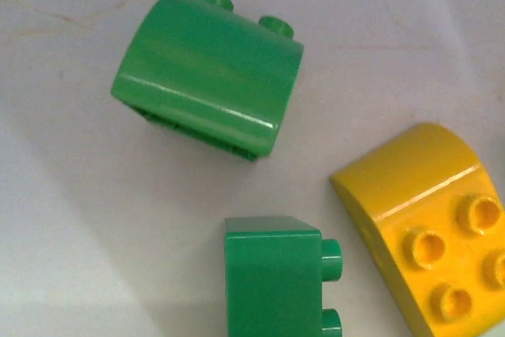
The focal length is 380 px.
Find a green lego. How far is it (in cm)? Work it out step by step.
Location: (208, 73)
Edges: (134, 36), (288, 96)
Size in pixels = √((288 - 134)² + (96 - 36)²) = 165 px
True size ≈ 3.1 cm
Distance from the camera = focal length · true size / size in pixels = 380 · 3.1 / 165 = 7.1 cm
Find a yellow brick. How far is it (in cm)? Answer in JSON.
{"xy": [419, 196], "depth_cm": 9.1}
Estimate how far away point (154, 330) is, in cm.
10.5
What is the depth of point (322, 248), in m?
0.083
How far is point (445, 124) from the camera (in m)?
0.110
